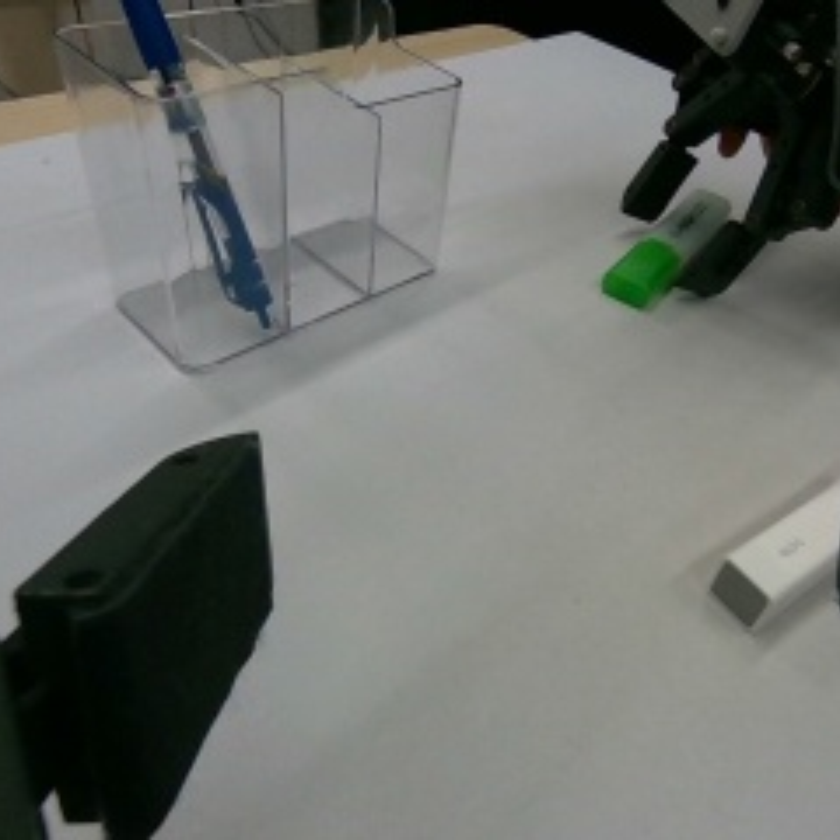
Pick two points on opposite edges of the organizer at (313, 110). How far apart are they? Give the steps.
Actual span ~ 13.3 cm
Edge pixels: (96, 207), (454, 124)
Span in the image = sqrt((454 - 96)**2 + (207 - 124)**2) = 367 px
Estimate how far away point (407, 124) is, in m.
0.28
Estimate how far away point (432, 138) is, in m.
0.29
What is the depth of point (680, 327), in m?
0.35
